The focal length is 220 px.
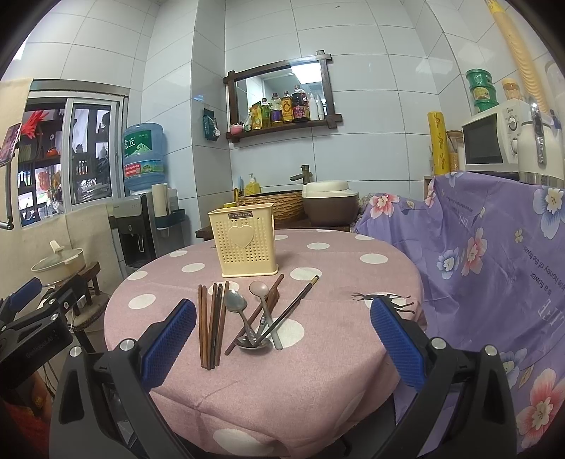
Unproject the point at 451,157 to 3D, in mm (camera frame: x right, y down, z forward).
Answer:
(882, -423, 826)

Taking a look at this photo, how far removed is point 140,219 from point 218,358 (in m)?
0.990

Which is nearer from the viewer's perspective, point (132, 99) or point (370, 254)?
point (370, 254)

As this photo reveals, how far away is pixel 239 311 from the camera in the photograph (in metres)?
0.340

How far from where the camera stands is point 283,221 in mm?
1033

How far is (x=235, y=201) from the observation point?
4.689 feet

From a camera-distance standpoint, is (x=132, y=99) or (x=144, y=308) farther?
(x=132, y=99)

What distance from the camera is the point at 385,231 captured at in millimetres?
769

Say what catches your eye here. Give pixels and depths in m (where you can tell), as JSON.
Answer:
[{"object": "ladle-like spoon", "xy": [255, 348], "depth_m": 0.242}, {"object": "pinkish spoon", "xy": [257, 288], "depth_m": 0.373}, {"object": "round pink polka-dot table", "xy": [335, 353], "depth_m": 0.232}, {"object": "cream perforated utensil holder", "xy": [247, 240], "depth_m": 0.465}, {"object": "metal spoon", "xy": [236, 304], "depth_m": 0.352}, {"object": "purple floral cloth", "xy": [494, 282]}]

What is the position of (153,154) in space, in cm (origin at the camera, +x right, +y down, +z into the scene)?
(-72.0, -46.3, 98.4)

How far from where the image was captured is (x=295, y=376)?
0.205m

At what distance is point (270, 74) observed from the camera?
1188 millimetres

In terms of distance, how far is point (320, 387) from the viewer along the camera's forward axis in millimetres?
186

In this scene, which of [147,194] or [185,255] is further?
[147,194]

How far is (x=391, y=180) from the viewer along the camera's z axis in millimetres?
1172

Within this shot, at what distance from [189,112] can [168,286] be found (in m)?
1.029

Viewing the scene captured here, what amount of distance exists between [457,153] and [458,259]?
58.1cm

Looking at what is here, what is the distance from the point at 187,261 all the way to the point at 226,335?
1.356 feet
